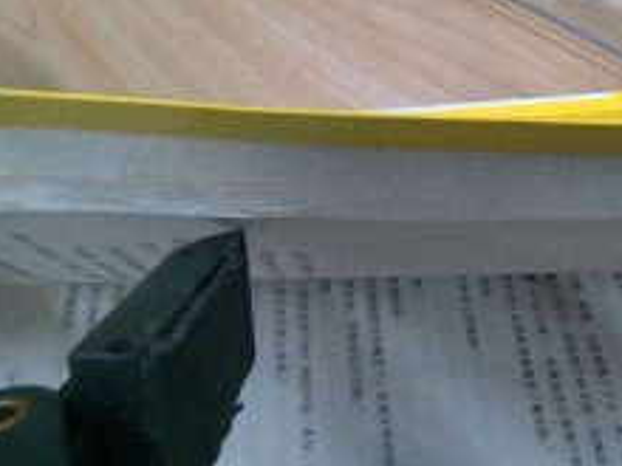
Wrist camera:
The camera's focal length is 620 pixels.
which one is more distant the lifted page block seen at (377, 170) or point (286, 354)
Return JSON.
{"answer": "point (286, 354)"}
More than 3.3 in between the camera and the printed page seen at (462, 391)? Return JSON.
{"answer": true}
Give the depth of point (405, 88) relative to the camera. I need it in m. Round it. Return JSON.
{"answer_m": 0.22}
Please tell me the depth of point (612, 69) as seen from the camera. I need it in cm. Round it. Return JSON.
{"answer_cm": 22}
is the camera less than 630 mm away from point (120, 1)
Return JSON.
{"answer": true}
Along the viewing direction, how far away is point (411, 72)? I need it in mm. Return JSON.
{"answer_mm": 229}
